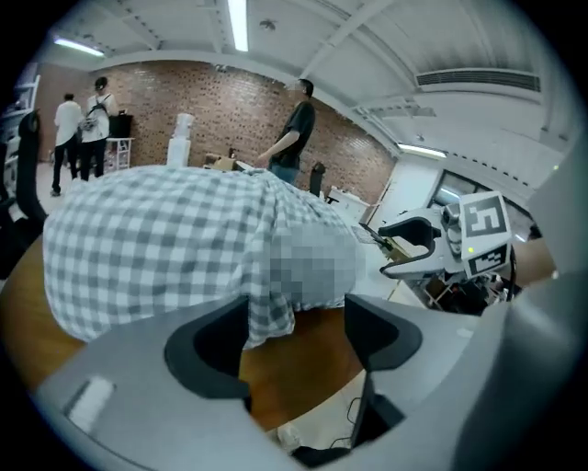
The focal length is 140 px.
- what depth is the point at x=372, y=179 at
I need it in centimetres. Leave out the unit.
= 411
- Give the depth of the point at x=186, y=158 relative to the camera. I need it in centimetres. Leave out the unit.
= 205
- Could you estimate how far the point at x=244, y=136 is from the camera? I need it in centimetres. Leave out the unit.
= 243
- How far is the point at x=372, y=179 located from the point at x=351, y=143? I need it in centimetres. Leave out the unit.
= 145
- Now determine: the point at x=220, y=111 or the point at x=398, y=204, which is farther from the camera?
= point at x=398, y=204
- How far does the point at x=351, y=143 lie from the point of view of this shot? I need it in centimetres. Leave out the unit.
= 329
